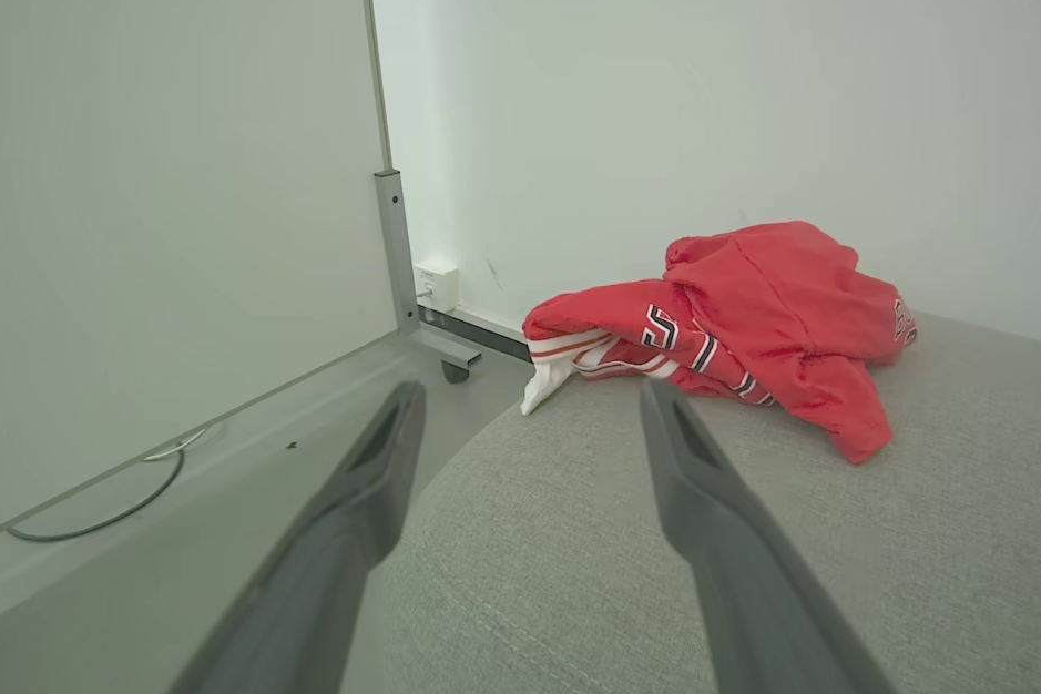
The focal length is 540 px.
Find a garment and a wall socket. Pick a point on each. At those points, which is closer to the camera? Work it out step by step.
Garment: at (764, 323), depth ≈ 35.2 cm
Wall socket: at (434, 276), depth ≈ 107.0 cm
Comparison: 35.2 < 107.0
Closer: garment
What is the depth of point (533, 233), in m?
0.94
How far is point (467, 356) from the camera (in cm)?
100.1
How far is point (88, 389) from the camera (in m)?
0.66
